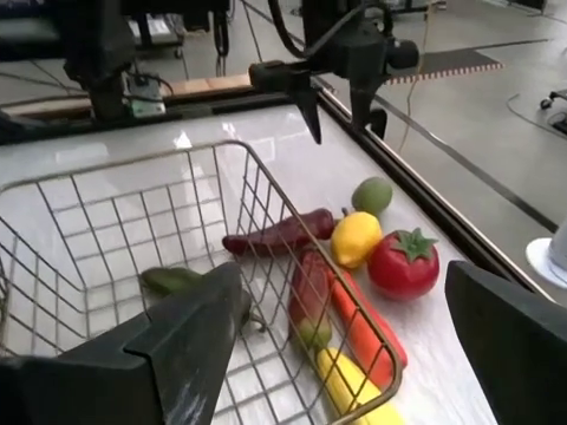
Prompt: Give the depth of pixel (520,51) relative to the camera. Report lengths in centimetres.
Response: That's 362.2 centimetres.

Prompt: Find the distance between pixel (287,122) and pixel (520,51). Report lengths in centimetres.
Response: 400.0 centimetres or so.

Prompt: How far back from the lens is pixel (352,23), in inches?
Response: It's about 14.4 inches away.

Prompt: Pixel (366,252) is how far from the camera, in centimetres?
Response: 40.0 centimetres from the camera.

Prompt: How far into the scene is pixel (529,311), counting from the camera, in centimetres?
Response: Estimated at 7.2 centimetres.

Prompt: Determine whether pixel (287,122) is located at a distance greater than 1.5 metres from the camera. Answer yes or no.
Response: no

